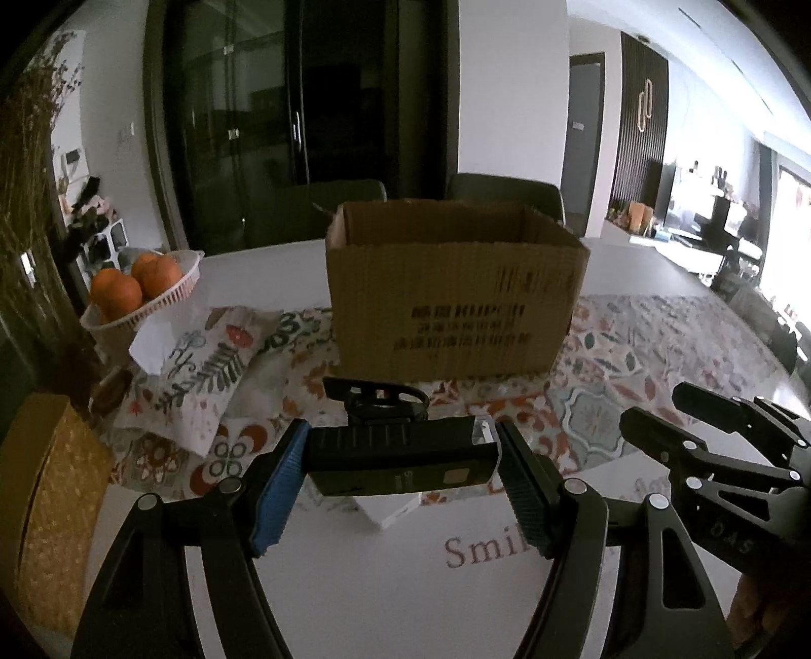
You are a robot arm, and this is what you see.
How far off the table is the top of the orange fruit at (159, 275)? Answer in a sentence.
The top of the orange fruit at (159, 275) is 11 cm above the table.
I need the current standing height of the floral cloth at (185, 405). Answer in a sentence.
The floral cloth at (185, 405) stands 7 cm high.
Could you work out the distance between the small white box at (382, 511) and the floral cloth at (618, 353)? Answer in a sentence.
The estimated distance from the floral cloth at (618, 353) to the small white box at (382, 511) is 36 cm.
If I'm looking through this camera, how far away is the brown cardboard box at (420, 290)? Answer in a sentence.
From where the picture was taken, the brown cardboard box at (420, 290) is about 25 cm away.
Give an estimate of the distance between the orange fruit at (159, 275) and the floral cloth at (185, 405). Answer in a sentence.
distance from the orange fruit at (159, 275) to the floral cloth at (185, 405) is roughly 25 cm
